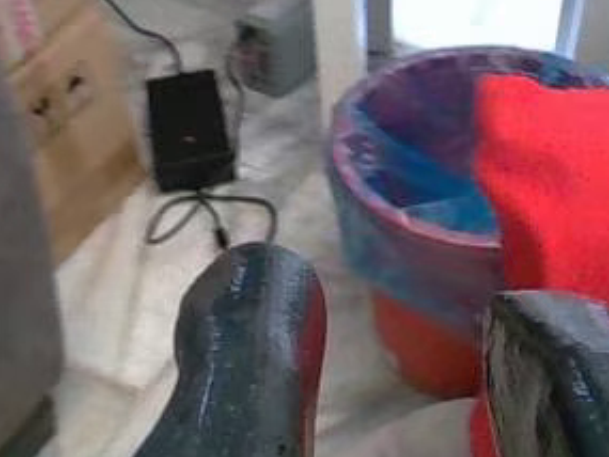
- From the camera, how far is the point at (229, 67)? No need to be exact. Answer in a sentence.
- Measured from the camera, the point at (229, 67) is 1.21 m away.
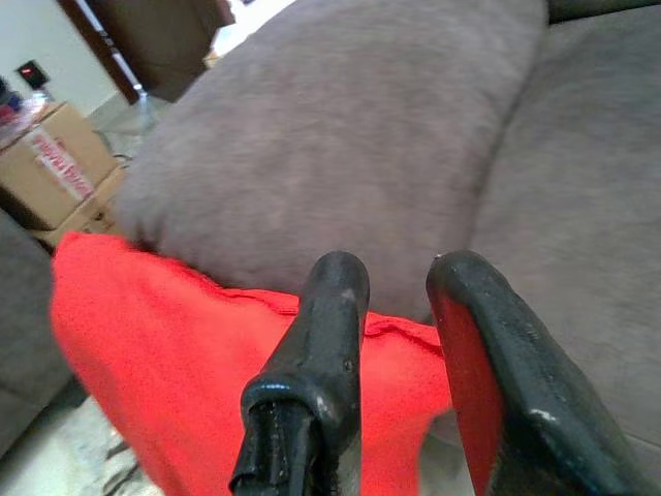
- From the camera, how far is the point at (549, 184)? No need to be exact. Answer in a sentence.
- Measured from the camera, the point at (549, 184) is 0.33 m away.
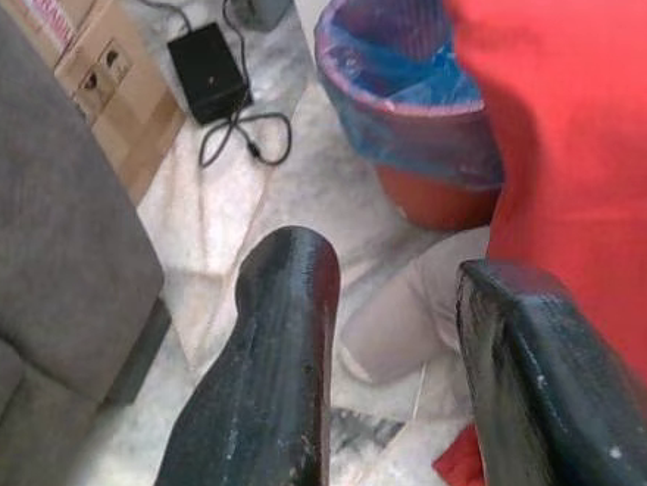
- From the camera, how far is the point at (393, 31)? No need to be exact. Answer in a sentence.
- Measured from the camera, the point at (393, 31) is 0.70 m away.
